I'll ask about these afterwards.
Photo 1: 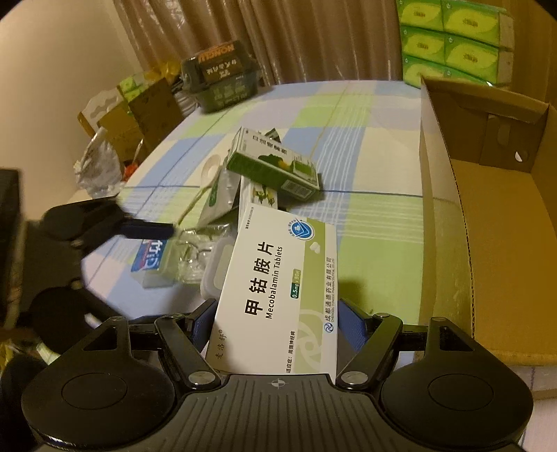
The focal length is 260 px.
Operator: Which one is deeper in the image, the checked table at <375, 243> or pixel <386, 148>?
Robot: Pixel <386, 148>
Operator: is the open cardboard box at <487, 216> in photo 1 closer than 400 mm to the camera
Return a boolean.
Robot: True
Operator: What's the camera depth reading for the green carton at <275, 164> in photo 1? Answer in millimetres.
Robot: 293 mm
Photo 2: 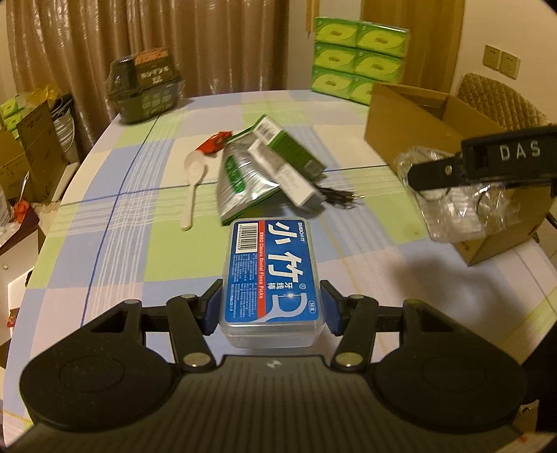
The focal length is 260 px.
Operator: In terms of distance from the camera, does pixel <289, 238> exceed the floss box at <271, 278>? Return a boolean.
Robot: True
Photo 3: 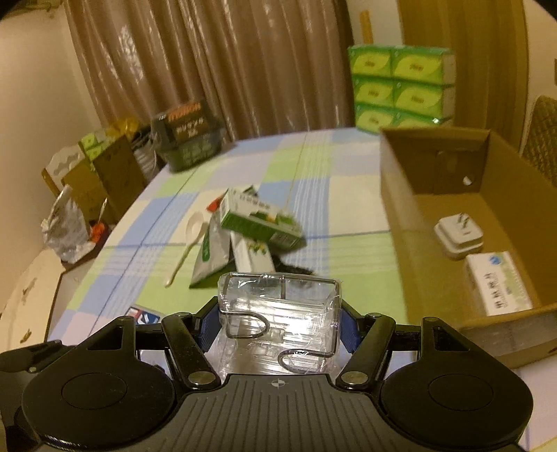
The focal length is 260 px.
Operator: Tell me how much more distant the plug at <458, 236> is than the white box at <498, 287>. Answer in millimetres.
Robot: 65 mm
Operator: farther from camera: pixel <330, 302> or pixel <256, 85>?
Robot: Pixel <256, 85>
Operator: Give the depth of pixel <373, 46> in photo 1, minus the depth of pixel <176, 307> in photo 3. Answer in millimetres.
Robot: 691 mm
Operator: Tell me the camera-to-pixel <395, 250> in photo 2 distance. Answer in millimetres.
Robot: 286 mm
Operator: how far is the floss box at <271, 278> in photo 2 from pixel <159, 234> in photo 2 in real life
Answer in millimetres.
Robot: 216 mm
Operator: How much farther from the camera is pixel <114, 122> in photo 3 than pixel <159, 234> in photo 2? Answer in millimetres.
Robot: 1134 mm
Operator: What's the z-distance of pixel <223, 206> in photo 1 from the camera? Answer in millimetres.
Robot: 314 mm
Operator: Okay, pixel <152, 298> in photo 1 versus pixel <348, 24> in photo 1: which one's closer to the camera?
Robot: Pixel <152, 298> in photo 1
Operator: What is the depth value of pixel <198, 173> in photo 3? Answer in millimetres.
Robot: 652 mm
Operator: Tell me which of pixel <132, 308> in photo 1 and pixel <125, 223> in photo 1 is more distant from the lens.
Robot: Pixel <132, 308> in photo 1
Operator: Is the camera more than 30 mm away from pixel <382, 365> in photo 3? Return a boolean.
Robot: True
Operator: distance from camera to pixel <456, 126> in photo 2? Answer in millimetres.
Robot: 435 mm
